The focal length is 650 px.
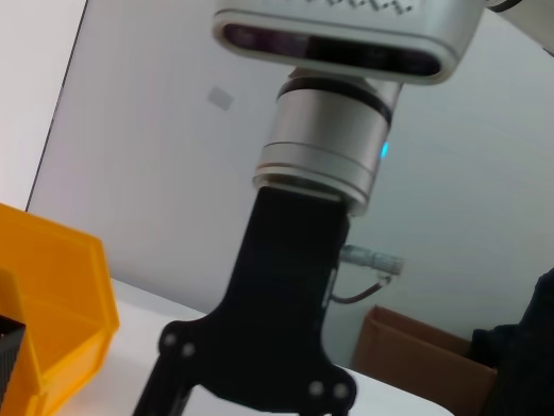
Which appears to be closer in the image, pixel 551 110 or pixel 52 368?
pixel 52 368

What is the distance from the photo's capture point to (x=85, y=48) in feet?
2.691

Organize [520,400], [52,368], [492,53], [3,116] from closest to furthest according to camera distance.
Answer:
[52,368] < [3,116] < [520,400] < [492,53]

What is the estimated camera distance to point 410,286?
2.545 meters

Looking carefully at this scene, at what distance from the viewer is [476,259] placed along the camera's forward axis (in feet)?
8.262

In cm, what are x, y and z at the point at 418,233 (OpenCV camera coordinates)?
(54.7, 9.9, 252.3)

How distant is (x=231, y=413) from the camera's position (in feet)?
1.799

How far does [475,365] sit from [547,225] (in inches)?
23.86

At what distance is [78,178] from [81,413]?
1.402 ft

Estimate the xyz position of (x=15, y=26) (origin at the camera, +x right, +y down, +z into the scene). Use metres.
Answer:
(-0.275, -0.191, 0.688)

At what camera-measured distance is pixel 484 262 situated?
2518 mm

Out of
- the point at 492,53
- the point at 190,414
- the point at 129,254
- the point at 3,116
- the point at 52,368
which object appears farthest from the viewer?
the point at 492,53

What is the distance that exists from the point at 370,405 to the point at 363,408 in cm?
1.4

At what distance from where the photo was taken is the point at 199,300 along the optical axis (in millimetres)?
836

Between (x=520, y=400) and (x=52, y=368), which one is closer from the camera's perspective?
(x=52, y=368)

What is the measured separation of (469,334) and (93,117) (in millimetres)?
2064

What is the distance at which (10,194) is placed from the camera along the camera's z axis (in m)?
0.792

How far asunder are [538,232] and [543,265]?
0.130 meters

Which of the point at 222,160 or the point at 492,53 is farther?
the point at 492,53

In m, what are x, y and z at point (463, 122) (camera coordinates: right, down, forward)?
(0.693, -0.317, 2.454)

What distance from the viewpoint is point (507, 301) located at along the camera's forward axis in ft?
8.292

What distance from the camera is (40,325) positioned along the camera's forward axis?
1.564ft

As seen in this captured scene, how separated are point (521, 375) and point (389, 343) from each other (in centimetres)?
124.2
